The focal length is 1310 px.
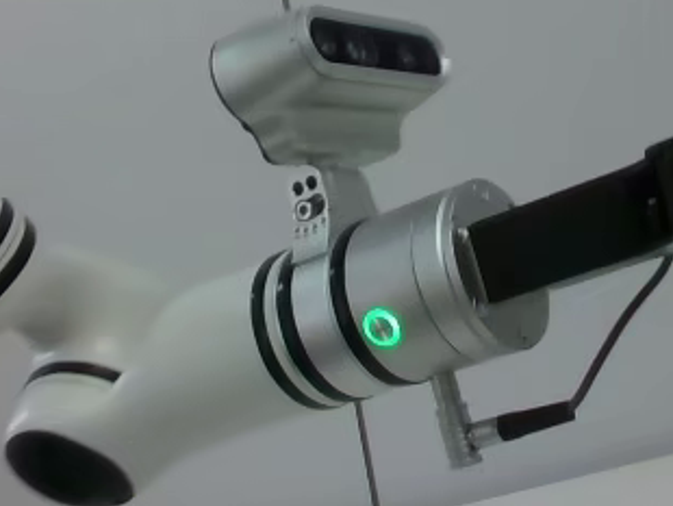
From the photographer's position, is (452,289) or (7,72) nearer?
(452,289)

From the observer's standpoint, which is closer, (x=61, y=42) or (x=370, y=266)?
(x=370, y=266)

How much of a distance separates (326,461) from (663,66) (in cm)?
33.1

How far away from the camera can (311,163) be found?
0.46 meters

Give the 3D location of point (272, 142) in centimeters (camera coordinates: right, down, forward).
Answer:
(-2.2, -3.8, 45.4)

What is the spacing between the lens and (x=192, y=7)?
80.2cm

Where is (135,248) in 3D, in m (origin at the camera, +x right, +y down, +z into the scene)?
(-0.121, -0.003, 0.807)

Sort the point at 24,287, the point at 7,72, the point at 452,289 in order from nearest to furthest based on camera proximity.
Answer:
the point at 452,289, the point at 24,287, the point at 7,72

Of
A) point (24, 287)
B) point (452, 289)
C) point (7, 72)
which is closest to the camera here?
point (452, 289)

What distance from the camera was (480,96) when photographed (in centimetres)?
82.6

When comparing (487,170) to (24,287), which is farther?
(487,170)

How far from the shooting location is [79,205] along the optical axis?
0.80m

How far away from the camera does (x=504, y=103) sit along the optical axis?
32.60 inches

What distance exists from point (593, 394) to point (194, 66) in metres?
0.33

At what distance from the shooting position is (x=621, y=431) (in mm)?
853

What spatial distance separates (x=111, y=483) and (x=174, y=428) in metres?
0.04

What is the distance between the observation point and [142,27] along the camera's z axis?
80.0 centimetres

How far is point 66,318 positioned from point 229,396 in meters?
0.08

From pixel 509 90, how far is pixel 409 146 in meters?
0.07

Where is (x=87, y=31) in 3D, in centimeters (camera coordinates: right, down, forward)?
(-14.9, -13.3, 79.6)

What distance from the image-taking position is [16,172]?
795 millimetres

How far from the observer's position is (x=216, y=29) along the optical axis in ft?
2.64

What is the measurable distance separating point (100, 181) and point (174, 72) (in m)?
0.08
